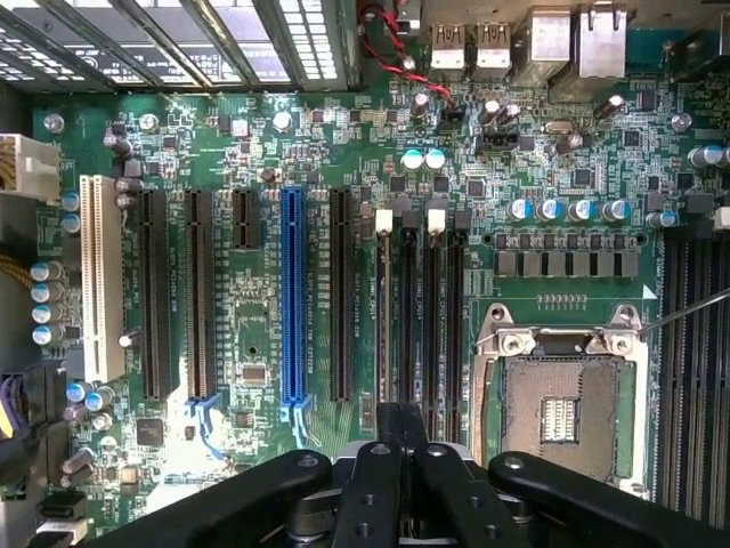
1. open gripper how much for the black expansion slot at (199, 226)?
approx. 11 millimetres
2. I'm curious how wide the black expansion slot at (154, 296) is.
approx. 12 millimetres
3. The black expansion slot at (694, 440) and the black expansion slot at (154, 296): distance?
approx. 242 millimetres
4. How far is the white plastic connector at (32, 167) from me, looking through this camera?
approx. 176 millimetres
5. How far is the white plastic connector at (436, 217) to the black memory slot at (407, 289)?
approx. 35 millimetres
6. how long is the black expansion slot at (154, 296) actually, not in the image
approx. 89 millimetres
